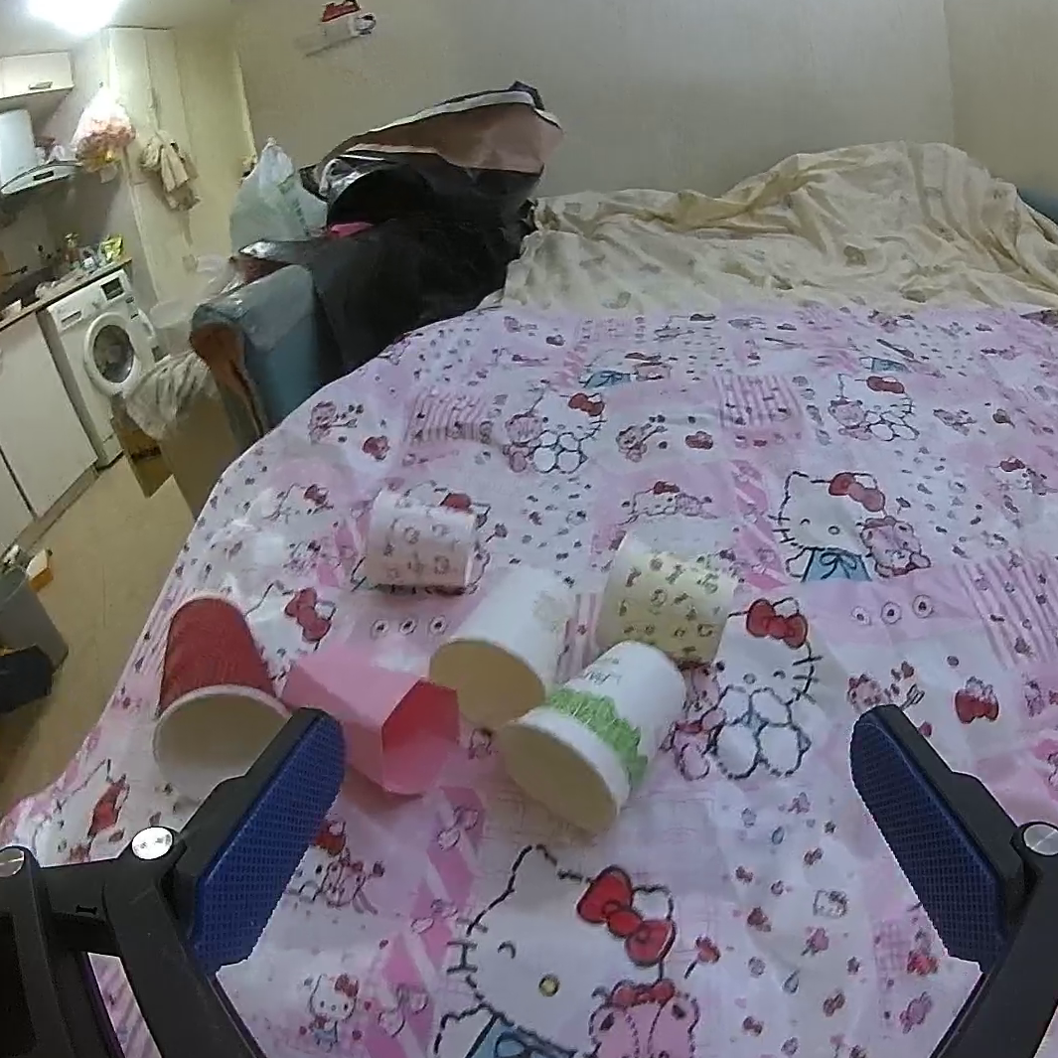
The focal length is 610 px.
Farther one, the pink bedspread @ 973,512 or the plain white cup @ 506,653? pink bedspread
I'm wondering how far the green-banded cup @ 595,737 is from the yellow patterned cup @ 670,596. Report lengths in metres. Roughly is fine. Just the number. 0.10
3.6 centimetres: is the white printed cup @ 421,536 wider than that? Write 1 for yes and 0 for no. 1
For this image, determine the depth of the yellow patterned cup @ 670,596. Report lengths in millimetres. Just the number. 337
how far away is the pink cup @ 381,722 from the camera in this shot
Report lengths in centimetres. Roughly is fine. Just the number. 27
